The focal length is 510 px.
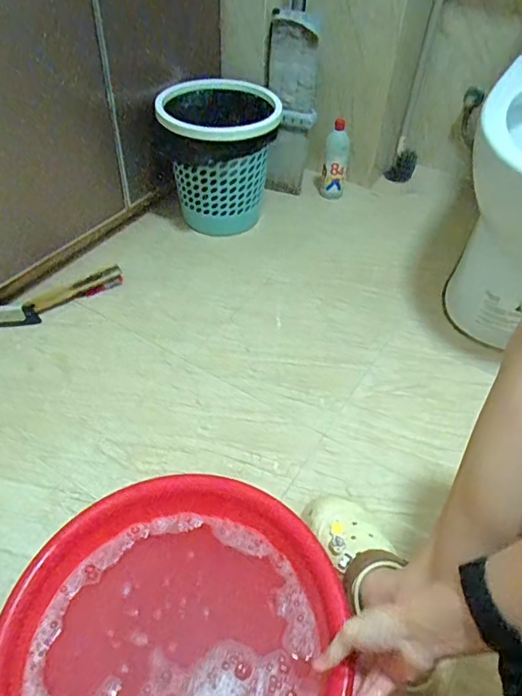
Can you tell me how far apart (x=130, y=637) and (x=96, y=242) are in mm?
817

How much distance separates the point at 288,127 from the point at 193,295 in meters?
0.487

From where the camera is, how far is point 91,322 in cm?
99.7

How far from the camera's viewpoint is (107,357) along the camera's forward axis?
0.942m

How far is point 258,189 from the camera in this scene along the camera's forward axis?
114.8 centimetres

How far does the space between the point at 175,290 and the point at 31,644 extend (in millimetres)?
692

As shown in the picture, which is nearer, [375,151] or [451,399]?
[451,399]

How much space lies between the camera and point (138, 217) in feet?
4.084

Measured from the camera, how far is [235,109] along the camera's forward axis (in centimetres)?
116.4

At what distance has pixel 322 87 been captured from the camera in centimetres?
118.5

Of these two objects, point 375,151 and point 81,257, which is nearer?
point 81,257

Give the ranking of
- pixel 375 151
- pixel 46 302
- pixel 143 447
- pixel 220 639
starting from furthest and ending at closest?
pixel 375 151 → pixel 46 302 → pixel 143 447 → pixel 220 639

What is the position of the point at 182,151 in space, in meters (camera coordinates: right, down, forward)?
(-0.163, -0.409, 1.066)

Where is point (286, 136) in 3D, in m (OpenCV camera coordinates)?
(0.060, -0.509, 1.235)

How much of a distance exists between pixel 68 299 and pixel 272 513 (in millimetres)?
647

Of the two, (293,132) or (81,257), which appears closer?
(81,257)

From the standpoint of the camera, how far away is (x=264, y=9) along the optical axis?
109.6 cm

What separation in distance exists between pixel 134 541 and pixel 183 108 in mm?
968

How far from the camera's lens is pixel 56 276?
3.434ft

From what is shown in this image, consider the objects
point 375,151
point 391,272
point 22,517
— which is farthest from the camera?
point 375,151

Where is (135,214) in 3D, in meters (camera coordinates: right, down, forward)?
(-0.303, -0.323, 1.245)

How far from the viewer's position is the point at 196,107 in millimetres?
1187

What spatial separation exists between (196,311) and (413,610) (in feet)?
2.345
